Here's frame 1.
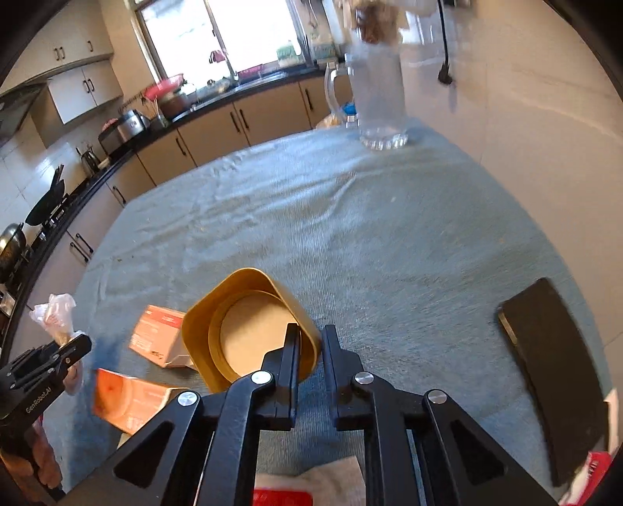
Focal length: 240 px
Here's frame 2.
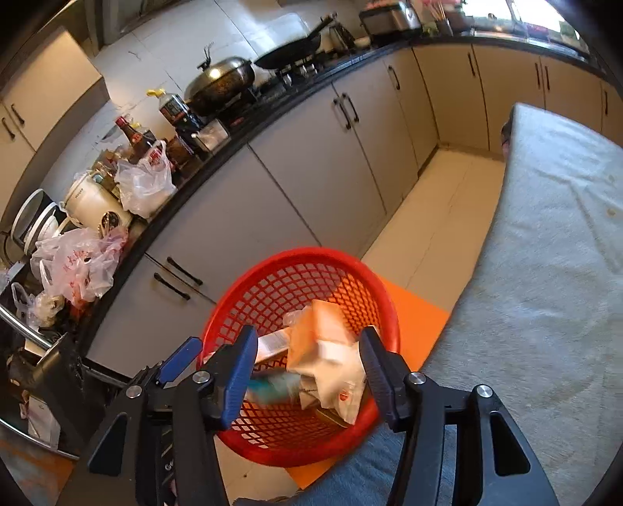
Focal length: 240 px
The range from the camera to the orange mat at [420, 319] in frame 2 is 31.7 centimetres.
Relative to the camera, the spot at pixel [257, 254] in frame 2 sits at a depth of 72.0 centimetres.
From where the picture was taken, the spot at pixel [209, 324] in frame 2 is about 24.8 centimetres away.
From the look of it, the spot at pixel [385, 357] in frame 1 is 14.0 centimetres from the camera.
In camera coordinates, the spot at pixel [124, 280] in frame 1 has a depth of 26.3 centimetres.
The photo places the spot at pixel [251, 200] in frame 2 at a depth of 63.9 centimetres.
